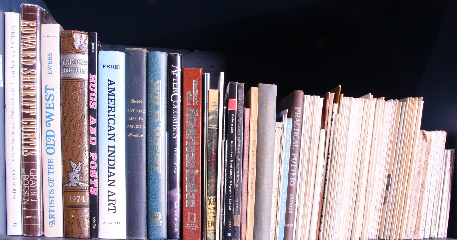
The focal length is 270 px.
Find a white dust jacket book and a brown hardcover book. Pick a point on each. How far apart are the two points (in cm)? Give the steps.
White dust jacket book: pixel (13, 122), depth ≈ 37.5 cm
Brown hardcover book: pixel (31, 119), depth ≈ 37.9 cm
Gap across the image ≈ 2.2 cm
Depth gap = 37.9 - 37.5 = 0.4 cm
Straight-line distance = √(gap across the image² + depth gap²) = √(2.2² + 0.4²) = 2.2 cm
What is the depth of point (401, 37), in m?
0.499
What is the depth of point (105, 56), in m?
0.395
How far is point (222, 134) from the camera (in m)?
0.400
